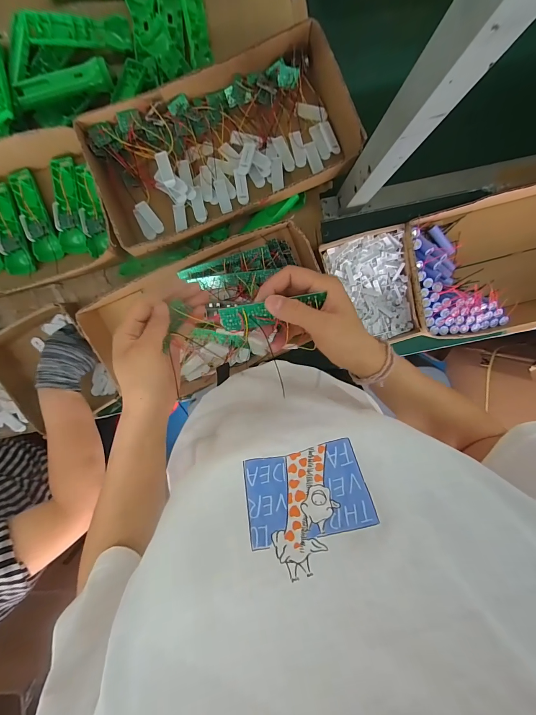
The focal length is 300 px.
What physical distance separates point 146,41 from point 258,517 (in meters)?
0.748

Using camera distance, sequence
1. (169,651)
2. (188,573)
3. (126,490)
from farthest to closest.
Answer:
1. (126,490)
2. (188,573)
3. (169,651)

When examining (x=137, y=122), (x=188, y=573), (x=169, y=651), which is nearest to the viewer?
(x=169, y=651)

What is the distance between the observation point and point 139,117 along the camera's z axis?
0.501m

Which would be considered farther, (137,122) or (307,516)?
(137,122)

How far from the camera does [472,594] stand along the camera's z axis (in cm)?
16.0

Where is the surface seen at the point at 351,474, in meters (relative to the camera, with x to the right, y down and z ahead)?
(0.060, 0.084, 0.221)

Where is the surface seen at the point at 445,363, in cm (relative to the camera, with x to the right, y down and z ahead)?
(82.3, 2.6, 141.1)

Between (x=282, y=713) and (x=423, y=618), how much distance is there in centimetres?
8.0

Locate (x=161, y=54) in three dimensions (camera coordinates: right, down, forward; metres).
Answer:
(-0.185, -0.526, 0.529)

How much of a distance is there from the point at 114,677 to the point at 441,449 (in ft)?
0.821

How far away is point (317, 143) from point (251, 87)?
145 mm

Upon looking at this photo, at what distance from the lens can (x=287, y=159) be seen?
0.537 metres

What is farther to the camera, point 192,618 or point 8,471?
point 8,471

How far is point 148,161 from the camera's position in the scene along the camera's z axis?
527 millimetres

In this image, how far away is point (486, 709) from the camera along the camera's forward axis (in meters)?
0.128

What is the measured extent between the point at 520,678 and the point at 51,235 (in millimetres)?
758

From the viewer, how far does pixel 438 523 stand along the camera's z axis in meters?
0.189

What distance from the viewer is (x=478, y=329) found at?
0.582m

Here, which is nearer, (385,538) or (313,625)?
(313,625)

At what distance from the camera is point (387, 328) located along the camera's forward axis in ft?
1.981

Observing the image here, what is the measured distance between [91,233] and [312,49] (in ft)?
1.585

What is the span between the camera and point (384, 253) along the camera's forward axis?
0.571m
